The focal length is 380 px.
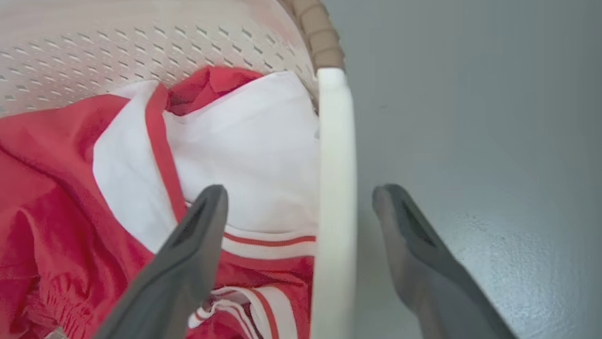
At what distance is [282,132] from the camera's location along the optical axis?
8.15 inches

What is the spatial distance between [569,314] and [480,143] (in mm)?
106

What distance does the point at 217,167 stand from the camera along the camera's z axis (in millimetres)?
207

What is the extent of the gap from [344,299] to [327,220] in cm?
2.0

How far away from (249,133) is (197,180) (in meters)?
0.038

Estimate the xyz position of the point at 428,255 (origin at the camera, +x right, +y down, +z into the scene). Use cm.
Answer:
(2.8, 1.9, 8.4)

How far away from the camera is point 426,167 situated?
0.238 meters

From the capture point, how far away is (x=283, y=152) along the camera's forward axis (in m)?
0.210

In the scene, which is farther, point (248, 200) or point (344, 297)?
point (248, 200)

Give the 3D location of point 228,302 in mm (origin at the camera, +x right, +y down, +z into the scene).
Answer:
(-39, 72, 205)

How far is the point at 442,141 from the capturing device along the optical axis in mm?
238

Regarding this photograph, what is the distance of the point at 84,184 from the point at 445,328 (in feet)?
0.618

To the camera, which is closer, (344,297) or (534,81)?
(344,297)

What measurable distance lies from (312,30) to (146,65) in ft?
0.484

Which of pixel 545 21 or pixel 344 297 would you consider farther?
pixel 545 21

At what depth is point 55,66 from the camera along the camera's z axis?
22.2 centimetres

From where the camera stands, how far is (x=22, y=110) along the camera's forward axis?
25.2 centimetres

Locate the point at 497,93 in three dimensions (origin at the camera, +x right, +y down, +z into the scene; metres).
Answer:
(0.121, -0.047, 0.234)

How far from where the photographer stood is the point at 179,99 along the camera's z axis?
0.750 feet

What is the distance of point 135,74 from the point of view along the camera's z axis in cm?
22.9
